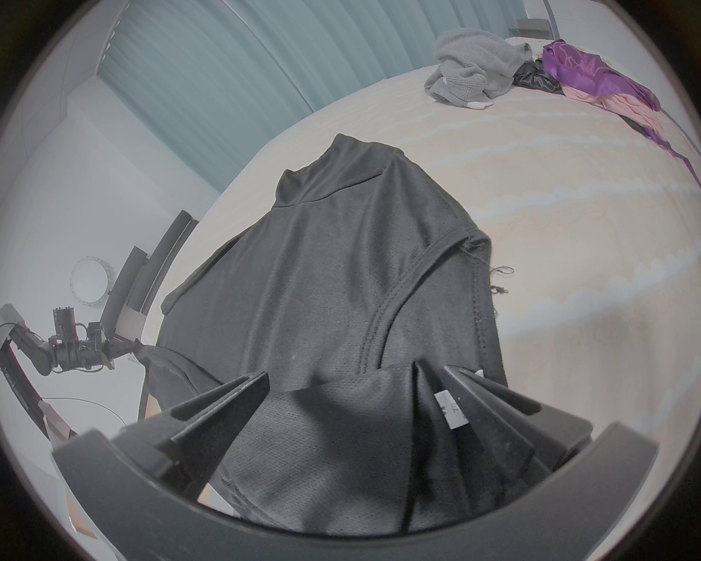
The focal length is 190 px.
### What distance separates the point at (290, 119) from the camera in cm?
about 121.1 centimeters

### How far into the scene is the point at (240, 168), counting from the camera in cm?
about 172.3 centimeters

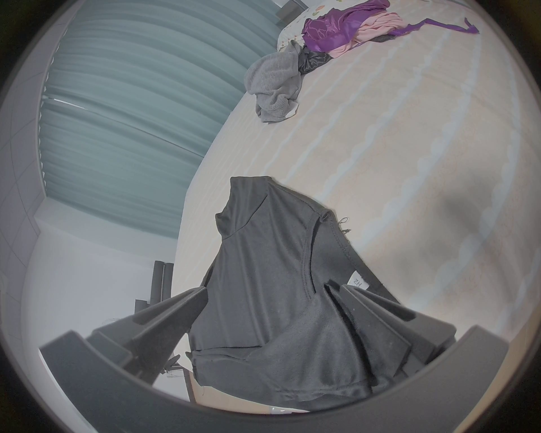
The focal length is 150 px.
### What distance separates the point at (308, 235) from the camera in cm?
about 17.1 centimeters

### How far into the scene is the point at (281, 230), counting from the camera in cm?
about 21.0 centimeters

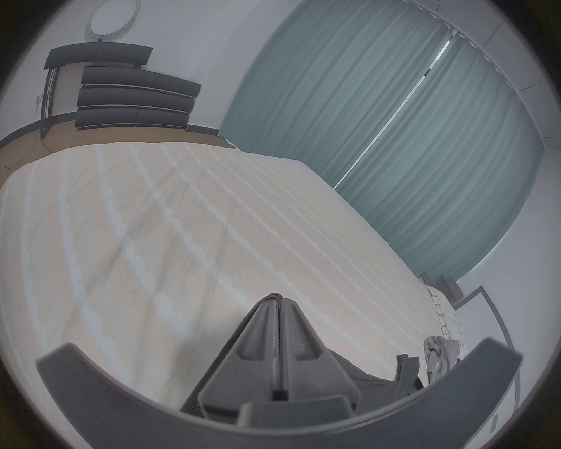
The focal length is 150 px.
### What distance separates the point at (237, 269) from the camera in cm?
about 21.0 centimeters

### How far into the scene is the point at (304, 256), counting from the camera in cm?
about 31.8 centimeters

